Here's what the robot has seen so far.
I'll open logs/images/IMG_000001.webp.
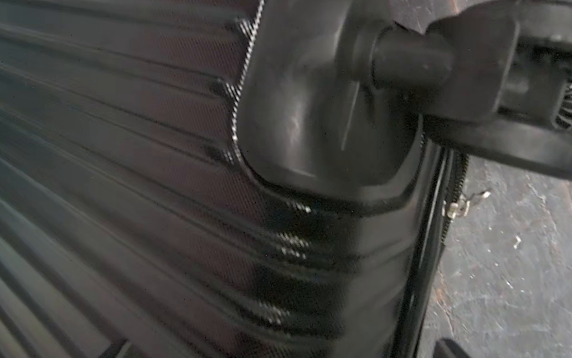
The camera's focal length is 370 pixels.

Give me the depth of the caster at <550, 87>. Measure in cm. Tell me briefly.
Its depth is about 11.3 cm.
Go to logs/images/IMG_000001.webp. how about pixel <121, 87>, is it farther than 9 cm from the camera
Yes
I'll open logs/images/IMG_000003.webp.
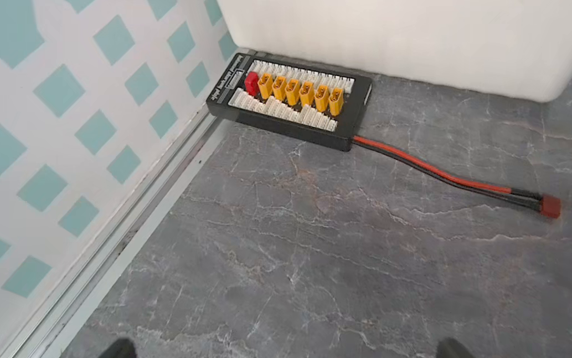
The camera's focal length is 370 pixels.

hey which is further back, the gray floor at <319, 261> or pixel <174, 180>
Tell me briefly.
Farther: pixel <174, 180>
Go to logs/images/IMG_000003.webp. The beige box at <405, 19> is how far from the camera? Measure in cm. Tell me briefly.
Looks like 27.8 cm.
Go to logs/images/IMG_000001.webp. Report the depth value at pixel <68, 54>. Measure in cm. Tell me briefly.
About 16.2 cm from the camera.
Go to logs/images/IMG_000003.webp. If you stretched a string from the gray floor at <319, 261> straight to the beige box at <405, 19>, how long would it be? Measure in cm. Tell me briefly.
Roughly 18.1 cm in a straight line.
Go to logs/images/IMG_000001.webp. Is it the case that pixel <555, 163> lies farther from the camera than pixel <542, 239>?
No
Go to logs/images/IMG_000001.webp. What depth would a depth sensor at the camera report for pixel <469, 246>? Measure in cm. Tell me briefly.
Approximately 27.9 cm.
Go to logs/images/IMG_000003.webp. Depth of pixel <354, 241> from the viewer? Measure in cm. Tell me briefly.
Roughly 27.4 cm.
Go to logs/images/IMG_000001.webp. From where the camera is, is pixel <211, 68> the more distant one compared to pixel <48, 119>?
No
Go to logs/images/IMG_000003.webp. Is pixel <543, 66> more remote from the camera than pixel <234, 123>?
No
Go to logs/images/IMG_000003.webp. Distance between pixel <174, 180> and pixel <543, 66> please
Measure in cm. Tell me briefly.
Somewhere around 30.5 cm.
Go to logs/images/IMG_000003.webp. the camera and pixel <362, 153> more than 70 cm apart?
No
